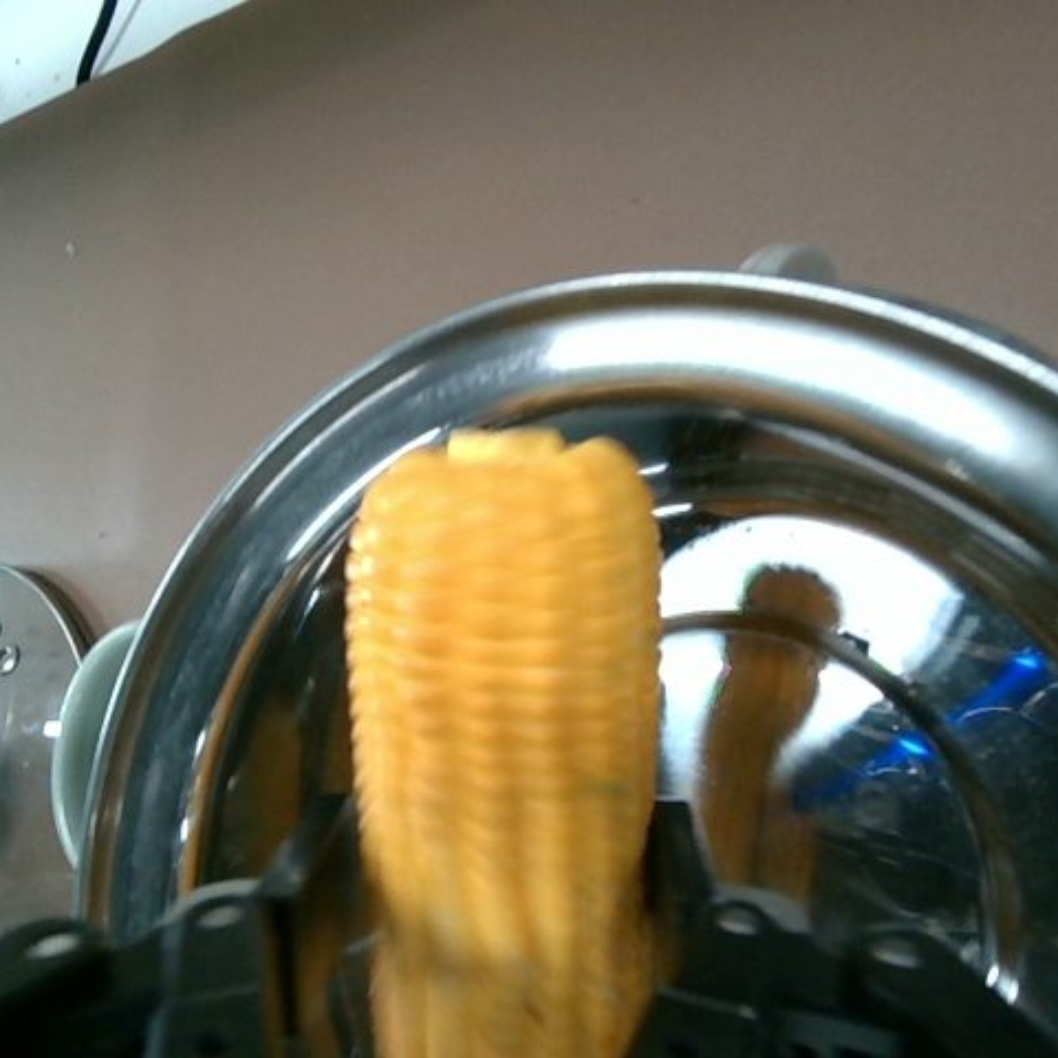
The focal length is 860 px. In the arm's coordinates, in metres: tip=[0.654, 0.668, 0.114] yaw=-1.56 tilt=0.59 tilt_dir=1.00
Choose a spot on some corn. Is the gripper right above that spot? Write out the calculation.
Corn: at (501, 664)
Where the gripper would land: (507, 842)
Offset right in the image ≈ 0.021 m
Offset up in the image ≈ 0.033 m
Image right, in the arm's axes = (cos(yaw), sin(yaw)) = (cos(-1.56), sin(-1.56)) = (0.011, -1.000)
Image up, in the arm's axes = (-sin(yaw), cos(yaw)) = (1.000, 0.011)
Move = offset right × image right + offset up × image up = 0.021 × (0.011, -1.000) + 0.033 × (1.000, 0.011) = (0.033, -0.021) m
Target = tip + move = (0.654, 0.668) + (0.033, -0.021) = (0.687, 0.647) m
Length of the move = √(0.033² + (-0.021)²) = 0.039 m
Lined up (within 0.02 m)? 0.039 ≥ 0.02, so no
